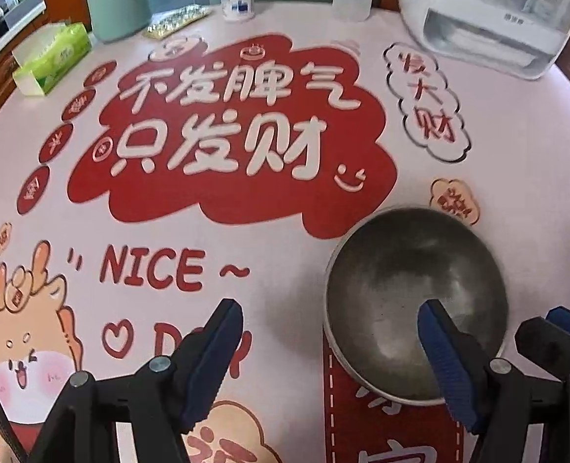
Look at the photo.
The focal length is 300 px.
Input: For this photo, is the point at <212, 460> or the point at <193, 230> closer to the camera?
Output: the point at <212, 460>
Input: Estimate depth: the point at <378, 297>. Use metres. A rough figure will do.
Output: 0.16 metres
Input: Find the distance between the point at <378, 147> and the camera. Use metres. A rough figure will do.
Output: 0.26 metres
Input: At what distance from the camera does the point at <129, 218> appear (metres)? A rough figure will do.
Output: 0.23 metres
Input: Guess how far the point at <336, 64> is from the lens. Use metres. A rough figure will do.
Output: 0.32 metres
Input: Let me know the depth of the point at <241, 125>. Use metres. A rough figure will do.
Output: 0.27 metres
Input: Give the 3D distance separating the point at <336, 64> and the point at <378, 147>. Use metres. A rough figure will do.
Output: 0.14 metres
